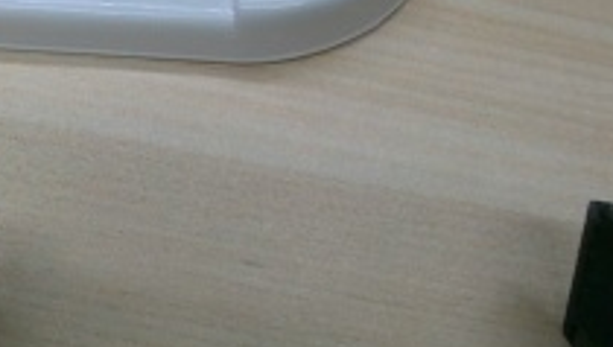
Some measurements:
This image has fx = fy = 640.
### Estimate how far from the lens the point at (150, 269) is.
9.9 cm.

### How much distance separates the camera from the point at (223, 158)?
11.1 cm.

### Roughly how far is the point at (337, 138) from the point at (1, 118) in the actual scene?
6.1 cm.

